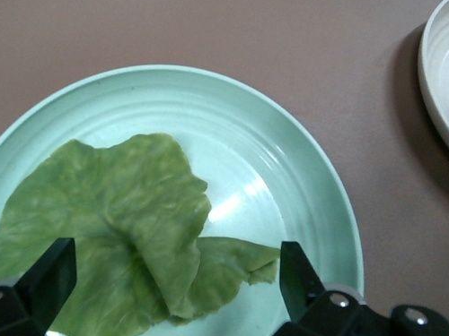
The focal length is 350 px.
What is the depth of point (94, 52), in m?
0.237
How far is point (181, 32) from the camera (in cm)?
24.9
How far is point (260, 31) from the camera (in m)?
0.256
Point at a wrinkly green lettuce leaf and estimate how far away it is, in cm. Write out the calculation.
Location: (130, 201)
Opposite edges: (60, 312), (201, 180)
Size in the image = sqrt((201 - 60)^2 + (312 - 180)^2) = 193 px
True size: about 9.2 cm
Distance from the camera = focal length * true size / size in the image = 350 * 9.2 / 193 = 16.7 cm
